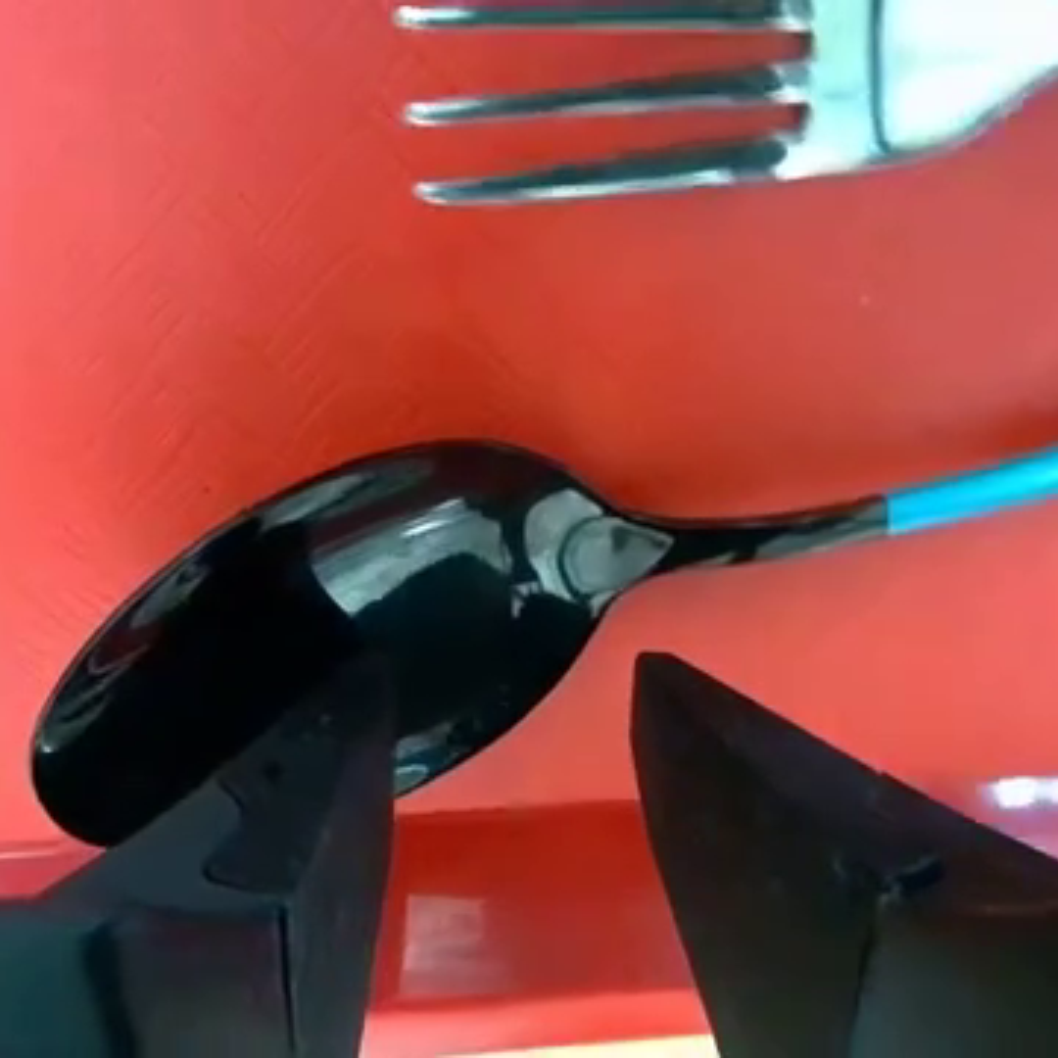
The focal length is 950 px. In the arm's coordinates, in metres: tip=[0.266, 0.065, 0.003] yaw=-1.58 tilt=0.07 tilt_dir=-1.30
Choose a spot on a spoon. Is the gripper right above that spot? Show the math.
Spoon: at (348, 636)
Going straight down, the gripper lands at: (530, 703)
Offset right in the picture ≈ -0.020 m
Offset up in the picture ≈ 0.012 m
Picture right, in the arm's axes = (cos(yaw), sin(yaw)) = (cos(-1.58), sin(-1.58)) = (-0.009, -1.000)
Picture up, in the arm's axes = (-sin(yaw), cos(yaw)) = (1.000, -0.009)
Move = offset right × picture right + offset up × picture up = -0.020 × (-0.009, -1.000) + 0.012 × (1.000, -0.009) = (0.012, 0.020) m
New position = tip + move = (0.266, 0.065) + (0.012, 0.020) = (0.278, 0.085) m
Length of the move = √(0.012² + 0.020²) = 0.023 m
Lined up (within 0.02 m)? 0.023 ≥ 0.02, so no
